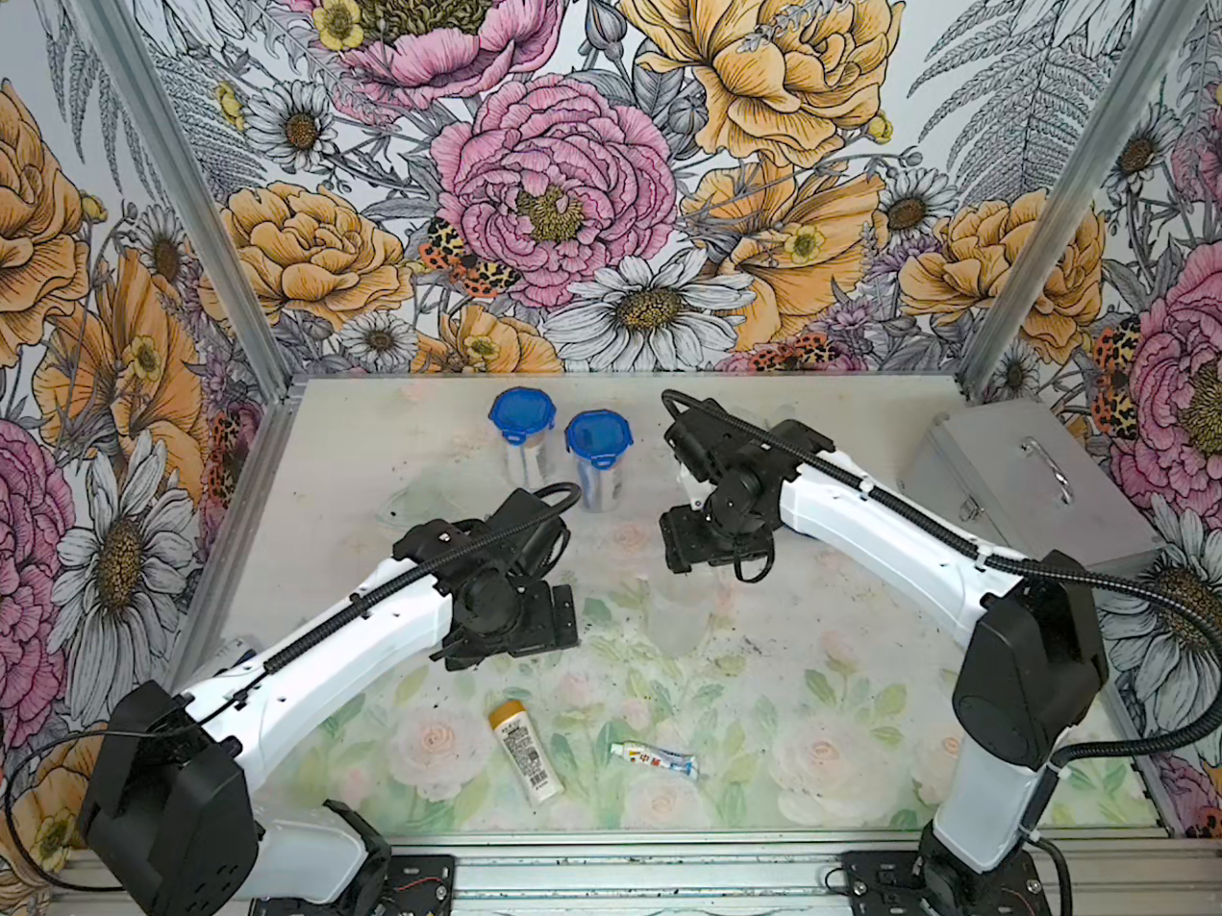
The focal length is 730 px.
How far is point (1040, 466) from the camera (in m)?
0.880
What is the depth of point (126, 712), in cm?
42.9
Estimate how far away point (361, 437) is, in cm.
115.8
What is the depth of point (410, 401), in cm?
121.2
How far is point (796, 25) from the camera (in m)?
0.860
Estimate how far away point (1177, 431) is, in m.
0.845
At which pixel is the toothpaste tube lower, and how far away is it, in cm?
(655, 756), 83.3 cm
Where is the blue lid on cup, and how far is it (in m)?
(521, 412), 0.998 m
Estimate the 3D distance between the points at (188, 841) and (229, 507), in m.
0.809
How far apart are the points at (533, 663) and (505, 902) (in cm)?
25.4
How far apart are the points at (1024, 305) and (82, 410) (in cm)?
128.2
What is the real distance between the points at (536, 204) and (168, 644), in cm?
77.3
